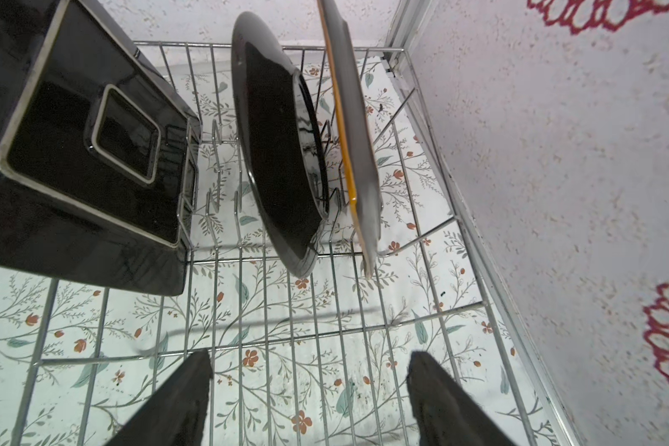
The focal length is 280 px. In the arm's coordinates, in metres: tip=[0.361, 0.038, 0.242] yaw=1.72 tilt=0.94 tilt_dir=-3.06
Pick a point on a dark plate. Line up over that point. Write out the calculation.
Dark plate: pixel (52, 156)
Where the gripper would land: (288, 362)
Error right in the picture: about -0.149 m
Error up in the picture: about 0.105 m
Picture right, in the arm's axes = (cos(yaw), sin(yaw)) = (cos(1.72), sin(1.72)) = (-0.149, 0.989)
Picture up, in the arm's axes = (-sin(yaw), cos(yaw)) = (-0.989, -0.149)
Move = error right * picture right + error up * picture up = -0.149 * (-0.149, 0.989) + 0.105 * (-0.989, -0.149) = (-0.082, -0.163) m
Target = tip + move = (0.361, 0.038) + (-0.082, -0.163) = (0.279, -0.125) m
Distance to move = sqrt((-0.082)^2 + (-0.163)^2) = 0.182 m
Lined up to begin with (within 0.02 m)? 0.182 >= 0.02, so no
